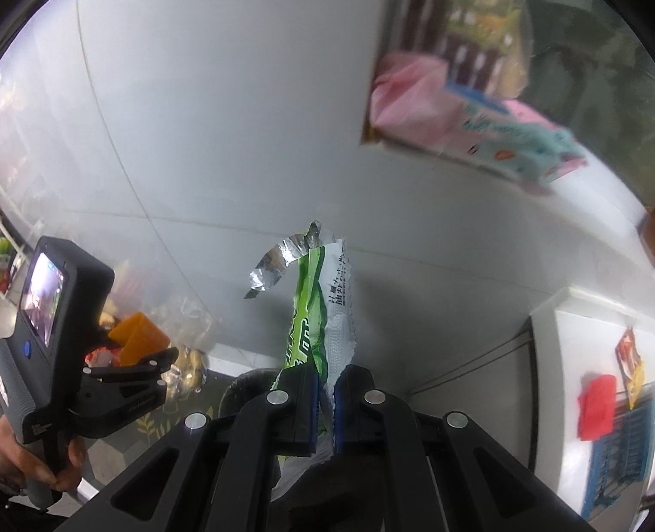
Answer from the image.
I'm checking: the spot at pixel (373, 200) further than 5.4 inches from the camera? yes
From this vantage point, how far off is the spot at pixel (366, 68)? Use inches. 4.8
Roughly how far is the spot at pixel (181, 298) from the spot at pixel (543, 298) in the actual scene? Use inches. 24.4
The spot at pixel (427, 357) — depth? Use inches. 19.7
